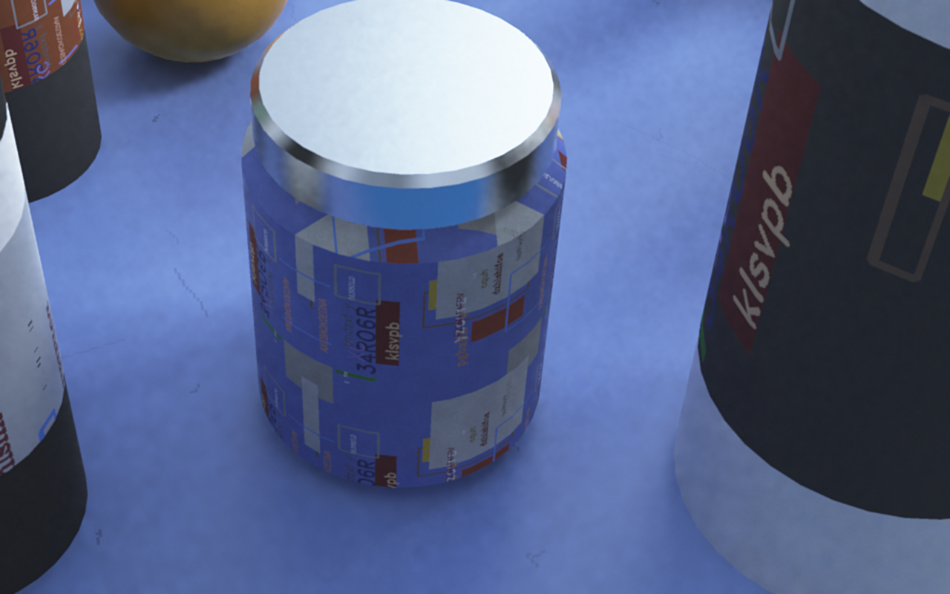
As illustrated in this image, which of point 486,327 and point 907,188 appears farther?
point 486,327

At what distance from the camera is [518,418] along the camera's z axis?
36.7 cm

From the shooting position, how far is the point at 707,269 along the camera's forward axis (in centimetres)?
43.0

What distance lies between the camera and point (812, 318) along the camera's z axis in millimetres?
297

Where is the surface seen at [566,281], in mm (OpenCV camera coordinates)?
(26, -5, 424)

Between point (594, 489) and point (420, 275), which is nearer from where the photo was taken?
point (420, 275)

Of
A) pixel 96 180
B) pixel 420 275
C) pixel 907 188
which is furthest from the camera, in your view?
pixel 96 180

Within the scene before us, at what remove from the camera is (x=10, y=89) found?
1.338 feet

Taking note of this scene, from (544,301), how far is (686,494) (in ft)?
0.204

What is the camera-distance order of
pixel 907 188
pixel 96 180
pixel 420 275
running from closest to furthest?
pixel 907 188 → pixel 420 275 → pixel 96 180

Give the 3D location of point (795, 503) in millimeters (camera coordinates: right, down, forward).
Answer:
(70, 45, 330)

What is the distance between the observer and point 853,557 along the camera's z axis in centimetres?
33.3

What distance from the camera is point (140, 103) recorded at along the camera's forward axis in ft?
1.547

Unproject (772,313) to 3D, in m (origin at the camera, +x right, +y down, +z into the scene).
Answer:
(0.061, 0.003, 0.306)

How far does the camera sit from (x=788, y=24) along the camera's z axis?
0.906 feet

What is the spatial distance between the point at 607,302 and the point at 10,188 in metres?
0.185

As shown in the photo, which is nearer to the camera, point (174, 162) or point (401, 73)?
point (401, 73)

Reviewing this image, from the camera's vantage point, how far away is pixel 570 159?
0.463m

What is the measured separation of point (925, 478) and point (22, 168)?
261 millimetres

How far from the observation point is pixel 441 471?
36.1 cm

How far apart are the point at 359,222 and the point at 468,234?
0.076ft

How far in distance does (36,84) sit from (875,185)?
0.243m

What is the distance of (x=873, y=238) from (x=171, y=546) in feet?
0.586
